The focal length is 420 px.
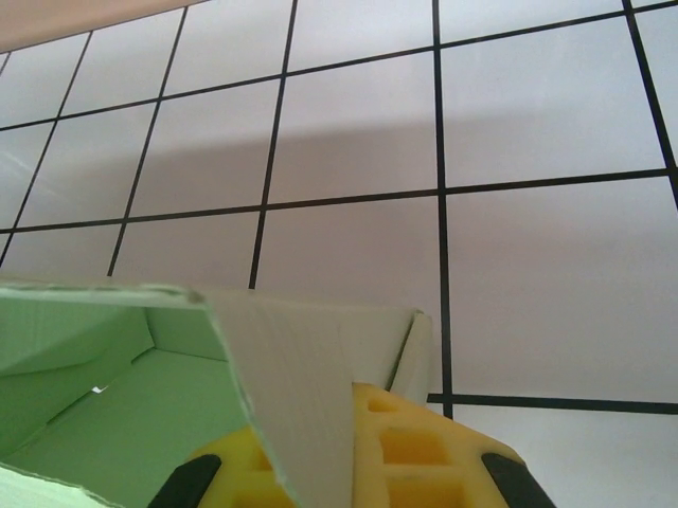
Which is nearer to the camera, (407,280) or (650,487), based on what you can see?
(650,487)

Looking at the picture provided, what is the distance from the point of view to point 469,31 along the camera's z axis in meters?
0.247

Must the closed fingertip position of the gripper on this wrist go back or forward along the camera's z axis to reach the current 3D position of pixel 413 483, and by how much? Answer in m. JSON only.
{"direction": "back", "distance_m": 0.035}

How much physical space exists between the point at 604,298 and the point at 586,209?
4.2 cm

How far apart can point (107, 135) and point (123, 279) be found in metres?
0.127

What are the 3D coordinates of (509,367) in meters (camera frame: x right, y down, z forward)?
(0.071, 0.045, 0.173)

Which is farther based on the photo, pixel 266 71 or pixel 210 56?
pixel 210 56

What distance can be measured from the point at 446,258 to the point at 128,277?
0.185 m

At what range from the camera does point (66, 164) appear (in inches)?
12.21

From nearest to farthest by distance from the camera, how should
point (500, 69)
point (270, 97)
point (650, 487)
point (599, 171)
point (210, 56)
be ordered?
point (650, 487) < point (599, 171) < point (500, 69) < point (270, 97) < point (210, 56)

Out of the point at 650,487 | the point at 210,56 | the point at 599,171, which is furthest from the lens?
the point at 210,56

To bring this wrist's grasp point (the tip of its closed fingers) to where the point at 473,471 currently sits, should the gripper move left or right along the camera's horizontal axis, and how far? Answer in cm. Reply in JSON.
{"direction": "right", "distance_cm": 1.7}

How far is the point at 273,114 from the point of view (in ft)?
0.876

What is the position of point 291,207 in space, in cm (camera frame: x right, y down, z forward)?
(-2.6, -2.8, 23.6)

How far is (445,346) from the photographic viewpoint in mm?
183

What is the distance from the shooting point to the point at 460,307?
0.188m

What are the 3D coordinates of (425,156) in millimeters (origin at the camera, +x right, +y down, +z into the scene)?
(46, -55, 223)

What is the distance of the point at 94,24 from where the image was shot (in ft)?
1.238

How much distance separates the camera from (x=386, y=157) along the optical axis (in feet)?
0.755

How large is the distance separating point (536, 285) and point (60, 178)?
0.325 metres

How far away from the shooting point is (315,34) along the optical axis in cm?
28.5

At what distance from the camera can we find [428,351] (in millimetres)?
178

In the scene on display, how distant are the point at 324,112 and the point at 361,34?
64mm

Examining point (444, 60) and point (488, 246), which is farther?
point (444, 60)

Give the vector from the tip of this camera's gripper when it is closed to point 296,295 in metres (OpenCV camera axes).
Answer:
(-0.024, -0.015, 0.120)

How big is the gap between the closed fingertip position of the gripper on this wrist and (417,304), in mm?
108

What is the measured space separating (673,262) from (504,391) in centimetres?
8.7
